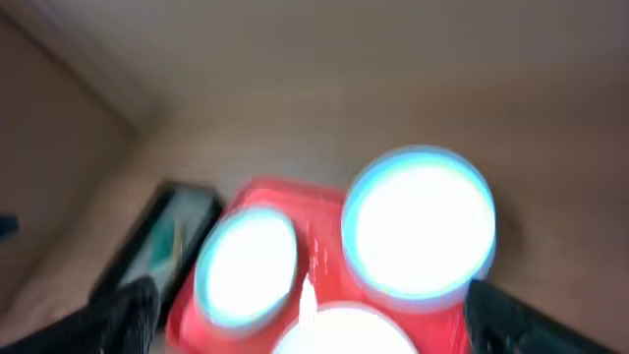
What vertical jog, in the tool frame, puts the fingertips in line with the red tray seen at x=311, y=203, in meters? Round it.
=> down: 0.19 m
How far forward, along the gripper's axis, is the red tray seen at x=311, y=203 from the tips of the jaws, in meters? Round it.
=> approx. 0.38 m
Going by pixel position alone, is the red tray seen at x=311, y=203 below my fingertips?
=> no
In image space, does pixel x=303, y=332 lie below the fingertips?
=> yes
